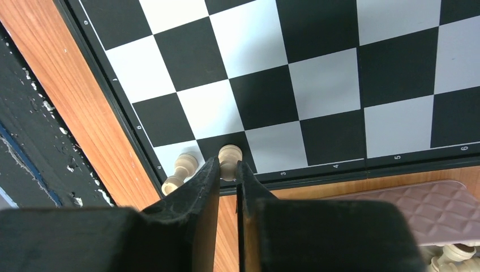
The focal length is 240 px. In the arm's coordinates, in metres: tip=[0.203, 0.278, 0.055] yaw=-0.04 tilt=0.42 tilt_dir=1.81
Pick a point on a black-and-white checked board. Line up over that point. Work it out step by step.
Black-and-white checked board: pixel (332, 84)
Spot straight below the gripper: (230, 153)
Offset right in the image: about 0.058 m
Offset up in the image: about 0.045 m
Image right, in the arm's axes = (cos(yaw), sin(yaw)) = (cos(-0.04), sin(-0.04)) = (0.999, -0.040)
Image up, in the arm's axes = (-sin(yaw), cos(yaw)) = (0.040, 0.999)
Move = offset right * image right + offset up * image up = 0.058 * (0.999, -0.040) + 0.045 * (0.040, 0.999) = (0.060, 0.043) m
New position = tip + move = (0.203, 0.278) + (0.060, 0.043) = (0.263, 0.321) m
Distance to move = sqrt(0.060^2 + 0.043^2) = 0.074 m
Lined up before moving (within 0.02 m)? 0.074 >= 0.02, so no
